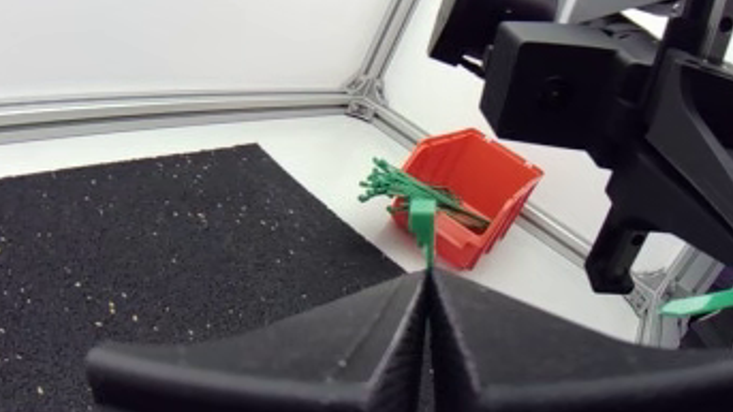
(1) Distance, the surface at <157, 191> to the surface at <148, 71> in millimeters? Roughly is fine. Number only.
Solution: 213
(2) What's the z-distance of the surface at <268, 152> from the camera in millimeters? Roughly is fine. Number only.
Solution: 693
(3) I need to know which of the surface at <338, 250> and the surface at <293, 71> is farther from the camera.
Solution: surface at <293, 71>
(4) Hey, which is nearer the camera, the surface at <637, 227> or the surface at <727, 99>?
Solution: surface at <727, 99>
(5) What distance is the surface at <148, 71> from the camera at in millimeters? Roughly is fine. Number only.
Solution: 604
